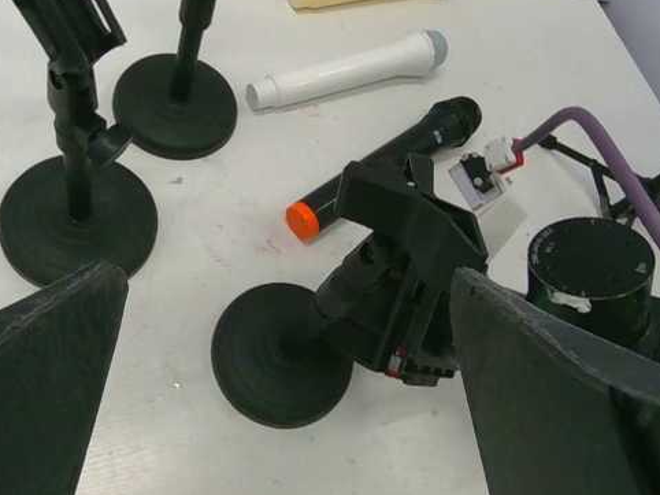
[INFO] finger-to-round-base stand at (52, 244) gap: 32.9 centimetres
[INFO] the short disc-based stand at (75, 213) separation from fingertips: 32.4 centimetres
